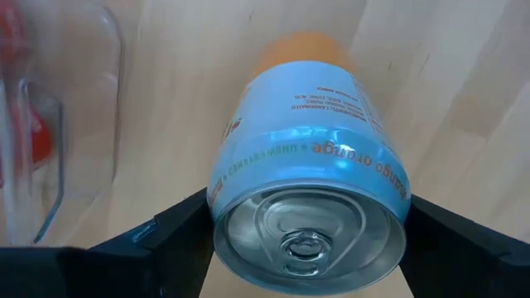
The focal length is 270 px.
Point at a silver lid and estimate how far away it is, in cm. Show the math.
Pixel: (310, 240)
Opposite edges: (214, 240), (404, 240)
Size in pixels = 404 - 214 = 190 px
Real size ~ 5.9 cm
Depth = focal length * real size / size in pixels = 270 * 5.9 / 190 = 8.4 cm
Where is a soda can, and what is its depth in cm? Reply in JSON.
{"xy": [310, 193], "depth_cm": 7.5}
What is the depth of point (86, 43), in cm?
17.4
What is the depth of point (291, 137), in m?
0.076
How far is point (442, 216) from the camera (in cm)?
7.6
